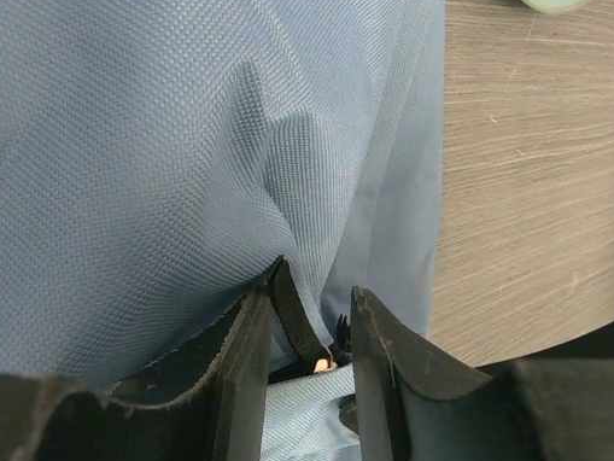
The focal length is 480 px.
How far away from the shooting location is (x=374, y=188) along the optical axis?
20.9 cm

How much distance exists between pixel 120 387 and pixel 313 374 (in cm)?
10.0

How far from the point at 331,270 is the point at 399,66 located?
86mm

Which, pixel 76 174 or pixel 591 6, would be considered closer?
pixel 76 174

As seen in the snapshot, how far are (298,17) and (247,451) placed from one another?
10.9 centimetres

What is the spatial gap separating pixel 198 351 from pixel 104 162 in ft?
0.152

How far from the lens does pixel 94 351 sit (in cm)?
11.4

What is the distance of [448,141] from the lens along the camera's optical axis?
31.9 cm

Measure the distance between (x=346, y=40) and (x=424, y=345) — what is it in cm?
9.6

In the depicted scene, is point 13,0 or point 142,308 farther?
point 142,308

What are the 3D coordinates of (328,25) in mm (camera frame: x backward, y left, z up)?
(-138, -6, 59)

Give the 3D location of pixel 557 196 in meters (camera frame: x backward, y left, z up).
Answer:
(-0.417, -0.225, 0.031)

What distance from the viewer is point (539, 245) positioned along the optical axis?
414 mm

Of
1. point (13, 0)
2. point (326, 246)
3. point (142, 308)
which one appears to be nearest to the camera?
point (13, 0)

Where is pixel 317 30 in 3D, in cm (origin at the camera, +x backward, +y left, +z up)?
(-13.5, -0.3, 5.7)

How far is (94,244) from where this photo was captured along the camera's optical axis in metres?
0.106

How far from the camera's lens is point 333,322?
19.8cm

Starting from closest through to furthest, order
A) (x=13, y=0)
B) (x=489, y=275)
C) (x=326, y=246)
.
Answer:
(x=13, y=0)
(x=326, y=246)
(x=489, y=275)

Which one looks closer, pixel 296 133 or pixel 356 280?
pixel 296 133

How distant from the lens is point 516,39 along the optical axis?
34.4 cm

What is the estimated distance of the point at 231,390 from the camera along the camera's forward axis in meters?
0.079

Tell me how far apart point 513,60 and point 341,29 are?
25.6cm

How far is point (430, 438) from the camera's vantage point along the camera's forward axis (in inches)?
1.88
